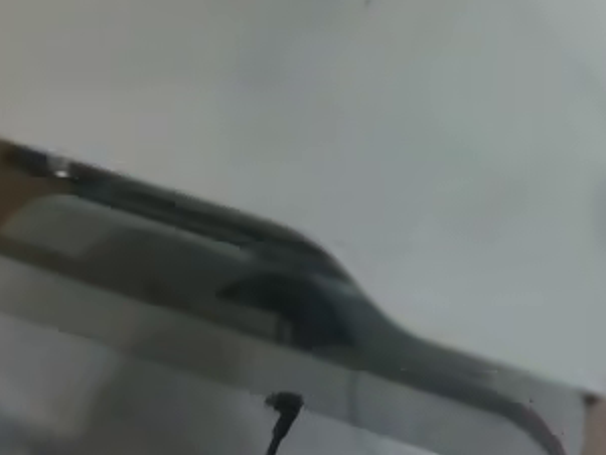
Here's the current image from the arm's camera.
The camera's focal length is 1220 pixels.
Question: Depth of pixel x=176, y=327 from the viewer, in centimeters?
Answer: 81.7 centimeters

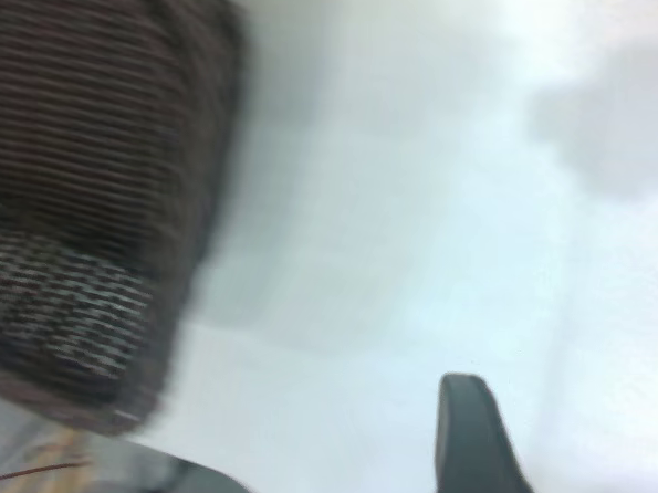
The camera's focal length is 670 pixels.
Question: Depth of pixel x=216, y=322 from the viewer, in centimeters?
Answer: 36.5 centimeters

